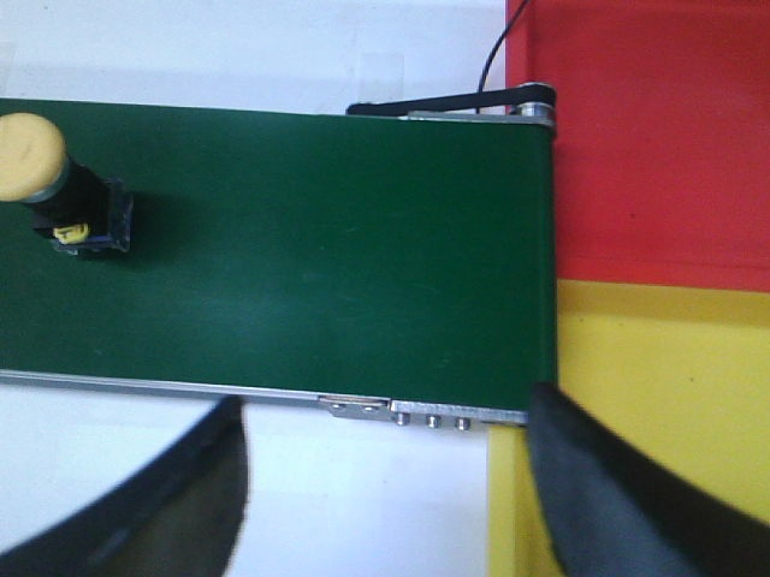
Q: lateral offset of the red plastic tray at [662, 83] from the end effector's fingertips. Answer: right by 0.182 m
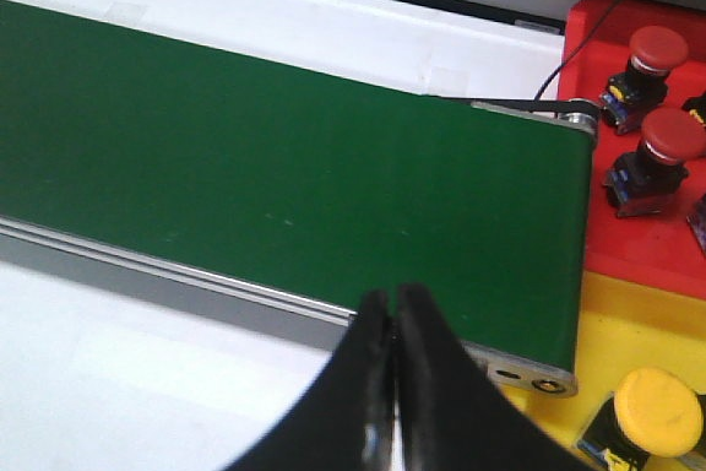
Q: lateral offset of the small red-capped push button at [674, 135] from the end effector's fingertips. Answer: right by 0.165 m
